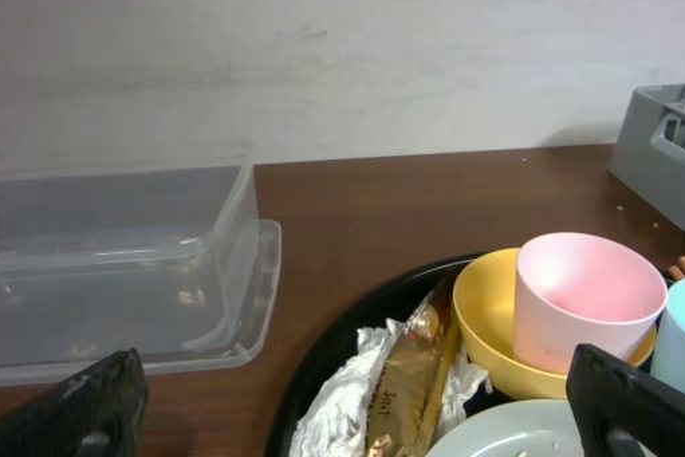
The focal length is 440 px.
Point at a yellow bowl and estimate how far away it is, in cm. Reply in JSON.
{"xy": [524, 382], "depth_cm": 24.6}
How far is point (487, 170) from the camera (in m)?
0.571
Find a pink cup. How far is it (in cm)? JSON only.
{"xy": [590, 290], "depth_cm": 27.8}
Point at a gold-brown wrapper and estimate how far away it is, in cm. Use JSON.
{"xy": [405, 408], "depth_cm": 24.1}
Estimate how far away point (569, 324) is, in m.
0.219
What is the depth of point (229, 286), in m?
0.311
